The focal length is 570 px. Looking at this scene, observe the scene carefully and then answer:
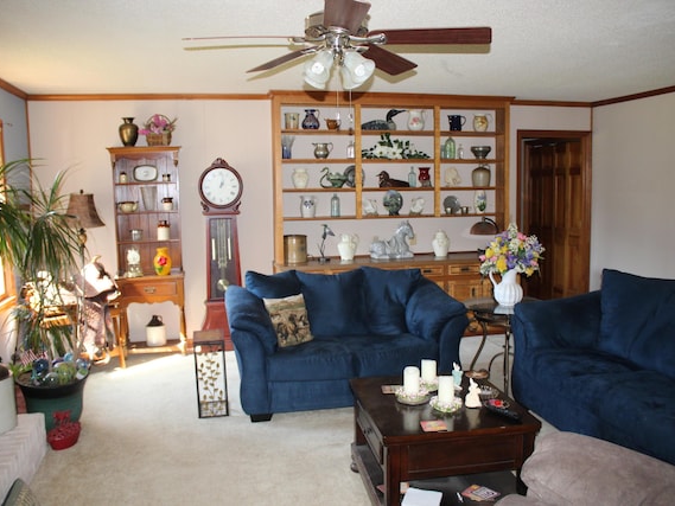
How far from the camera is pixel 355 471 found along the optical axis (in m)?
3.05

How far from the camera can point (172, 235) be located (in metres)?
5.66

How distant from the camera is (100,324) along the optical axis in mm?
4806

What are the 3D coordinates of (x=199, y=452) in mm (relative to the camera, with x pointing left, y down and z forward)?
(802, 1161, 3334)

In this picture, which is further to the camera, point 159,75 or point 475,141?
point 475,141

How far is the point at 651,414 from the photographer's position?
2.75 metres

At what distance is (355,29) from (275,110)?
11.4ft

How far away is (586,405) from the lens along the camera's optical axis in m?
3.14

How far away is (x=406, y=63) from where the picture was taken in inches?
105

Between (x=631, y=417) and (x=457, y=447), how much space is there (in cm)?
95

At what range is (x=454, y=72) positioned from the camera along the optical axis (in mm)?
4777

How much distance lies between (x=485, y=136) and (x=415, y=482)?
4446 millimetres

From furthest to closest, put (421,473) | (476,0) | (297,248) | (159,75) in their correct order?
1. (297,248)
2. (159,75)
3. (476,0)
4. (421,473)

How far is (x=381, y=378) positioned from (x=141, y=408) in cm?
186

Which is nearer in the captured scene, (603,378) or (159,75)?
(603,378)

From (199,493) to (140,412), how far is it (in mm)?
1266

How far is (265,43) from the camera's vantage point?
3.72 metres

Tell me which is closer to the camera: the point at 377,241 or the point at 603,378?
the point at 603,378

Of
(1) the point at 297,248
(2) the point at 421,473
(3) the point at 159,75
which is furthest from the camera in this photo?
(1) the point at 297,248

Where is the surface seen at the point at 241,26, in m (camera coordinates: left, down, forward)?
(0.56, -1.33, 3.35)

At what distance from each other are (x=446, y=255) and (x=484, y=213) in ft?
2.12

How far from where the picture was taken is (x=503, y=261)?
395 cm

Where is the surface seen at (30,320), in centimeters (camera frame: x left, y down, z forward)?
(202, 44, 375)
